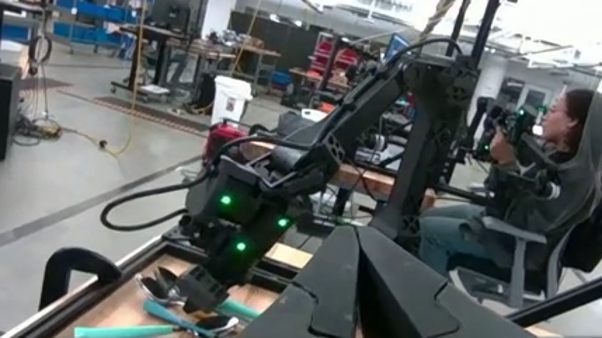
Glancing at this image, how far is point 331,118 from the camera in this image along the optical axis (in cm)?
58.2

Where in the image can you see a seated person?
(566, 180)

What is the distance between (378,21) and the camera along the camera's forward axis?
202.36 inches

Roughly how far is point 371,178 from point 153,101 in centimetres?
448.6

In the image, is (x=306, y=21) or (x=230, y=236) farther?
(x=306, y=21)

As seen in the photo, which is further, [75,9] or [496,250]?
[75,9]

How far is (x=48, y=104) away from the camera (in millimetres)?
4718

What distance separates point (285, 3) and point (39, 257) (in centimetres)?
401.6

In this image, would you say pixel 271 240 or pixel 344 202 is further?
pixel 344 202

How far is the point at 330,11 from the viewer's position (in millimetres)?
5199

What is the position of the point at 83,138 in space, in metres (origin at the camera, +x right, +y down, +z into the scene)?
(-1.929, -0.274, 4.087)

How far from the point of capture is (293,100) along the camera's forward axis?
5.249 metres

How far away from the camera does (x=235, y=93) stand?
4.915 m

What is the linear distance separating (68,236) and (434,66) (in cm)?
240.7

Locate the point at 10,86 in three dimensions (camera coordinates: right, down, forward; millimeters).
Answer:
(-1954, -558, 3101)

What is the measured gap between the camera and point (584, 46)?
15.163ft

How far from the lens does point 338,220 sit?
2.901 m

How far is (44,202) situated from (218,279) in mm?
2641
